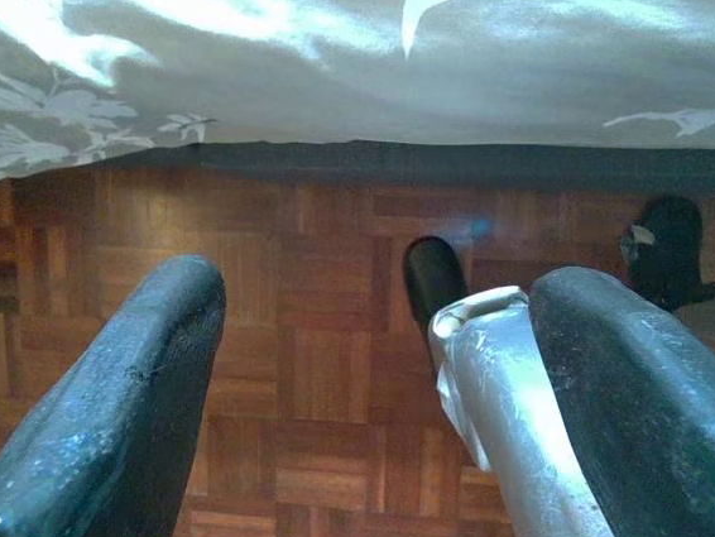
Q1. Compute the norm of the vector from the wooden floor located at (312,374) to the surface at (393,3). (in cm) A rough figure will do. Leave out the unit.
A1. 57

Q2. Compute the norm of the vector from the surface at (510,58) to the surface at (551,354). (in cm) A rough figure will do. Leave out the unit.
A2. 17

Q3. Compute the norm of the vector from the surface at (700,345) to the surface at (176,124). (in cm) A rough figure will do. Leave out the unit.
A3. 33

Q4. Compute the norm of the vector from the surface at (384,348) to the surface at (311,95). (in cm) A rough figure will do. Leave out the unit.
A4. 48

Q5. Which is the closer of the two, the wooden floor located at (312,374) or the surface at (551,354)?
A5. surface at (551,354)

